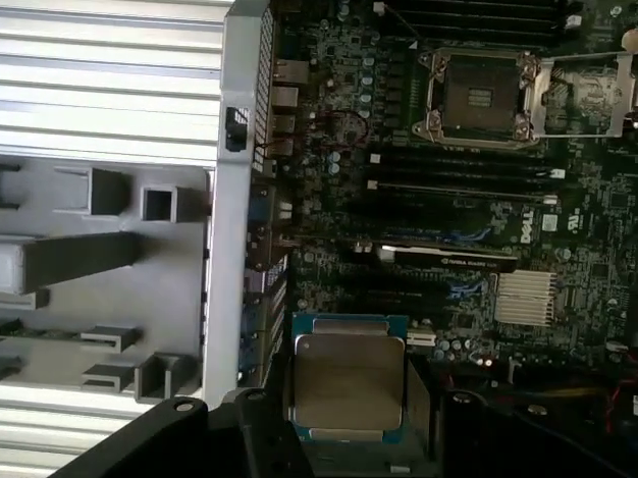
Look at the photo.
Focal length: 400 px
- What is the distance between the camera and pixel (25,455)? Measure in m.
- 0.38 metres
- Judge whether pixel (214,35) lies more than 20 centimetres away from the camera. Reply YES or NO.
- YES
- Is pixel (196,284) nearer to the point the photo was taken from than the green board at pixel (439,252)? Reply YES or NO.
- NO
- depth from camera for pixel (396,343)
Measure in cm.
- 16 centimetres
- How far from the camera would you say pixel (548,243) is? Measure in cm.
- 33 centimetres
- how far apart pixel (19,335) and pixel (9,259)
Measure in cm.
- 17 centimetres
